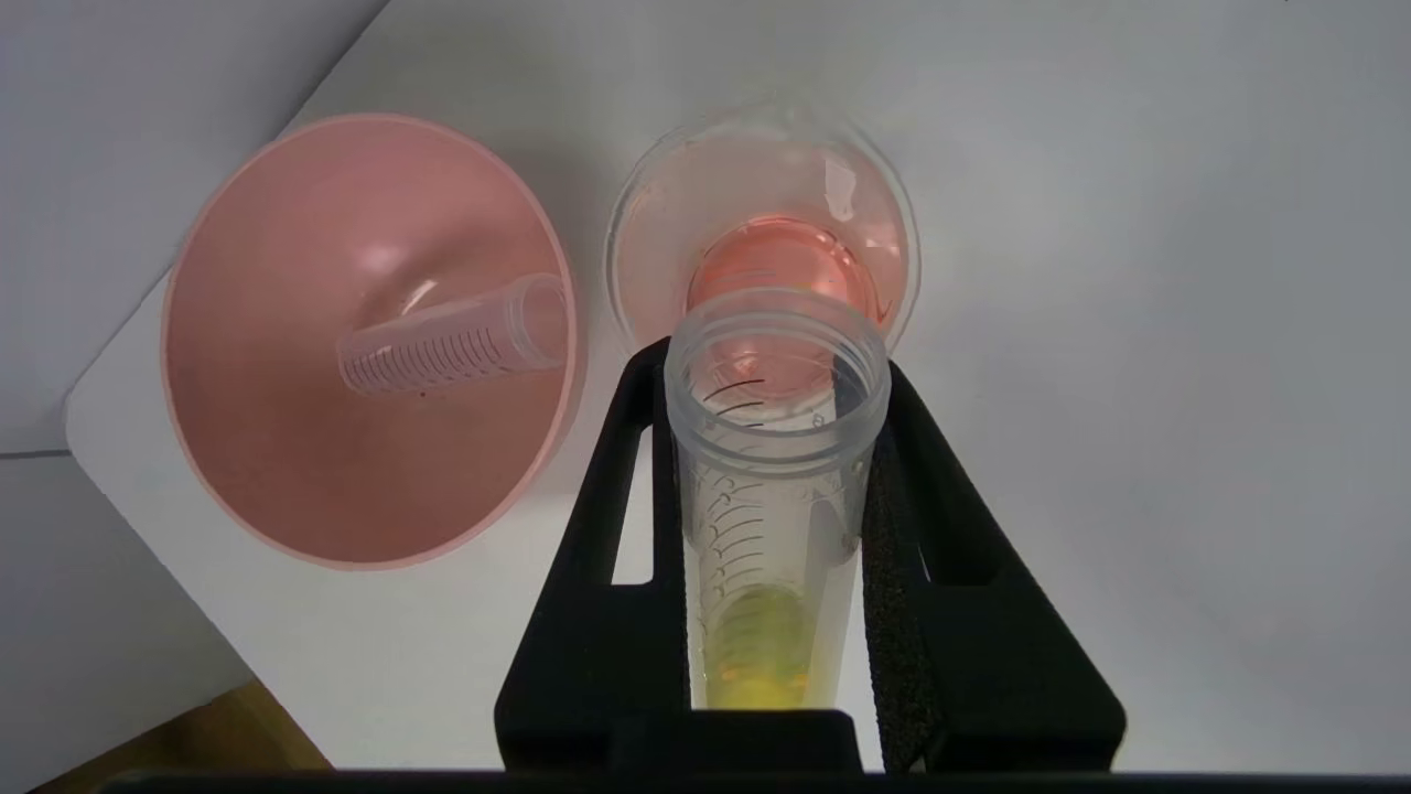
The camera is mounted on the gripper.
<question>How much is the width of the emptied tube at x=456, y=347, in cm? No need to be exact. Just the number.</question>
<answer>3</answer>
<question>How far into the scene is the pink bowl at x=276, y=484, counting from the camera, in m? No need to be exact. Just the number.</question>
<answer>0.26</answer>
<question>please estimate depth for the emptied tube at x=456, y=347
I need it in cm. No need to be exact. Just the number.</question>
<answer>25</answer>
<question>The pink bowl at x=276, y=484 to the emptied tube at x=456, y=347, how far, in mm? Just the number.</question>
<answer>84</answer>
